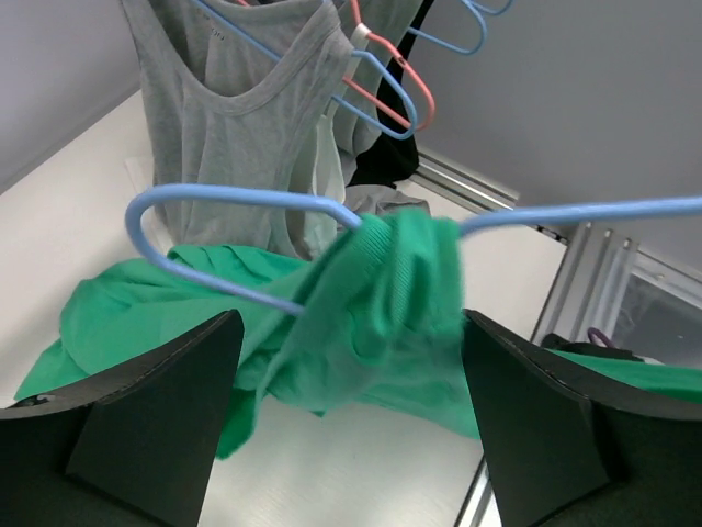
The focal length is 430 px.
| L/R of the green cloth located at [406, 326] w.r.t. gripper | Right. |
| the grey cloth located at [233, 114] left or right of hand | Left. |
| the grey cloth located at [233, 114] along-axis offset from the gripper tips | 25.0 cm. |
